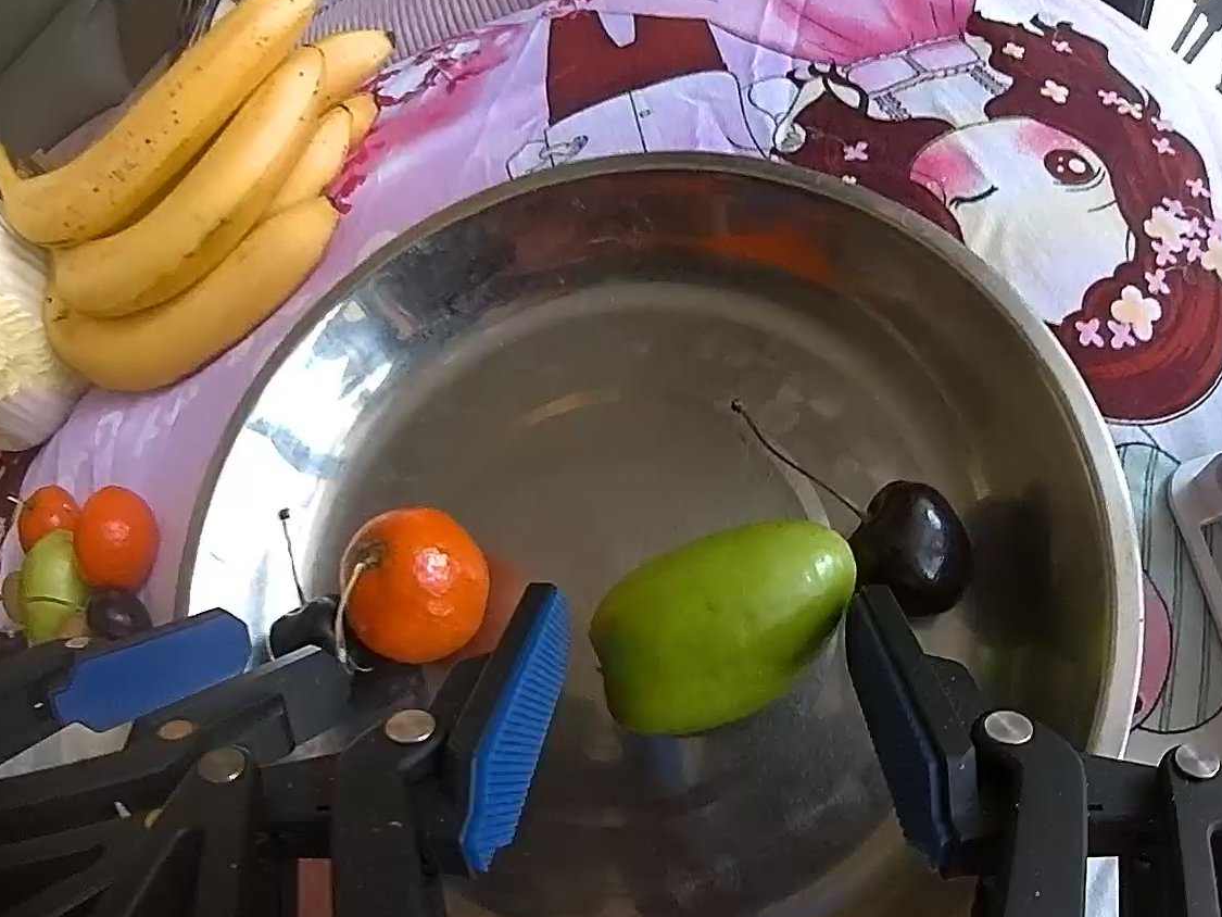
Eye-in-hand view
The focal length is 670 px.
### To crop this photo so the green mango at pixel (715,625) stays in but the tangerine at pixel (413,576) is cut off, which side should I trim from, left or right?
left

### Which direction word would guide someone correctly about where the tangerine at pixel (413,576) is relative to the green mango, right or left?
left

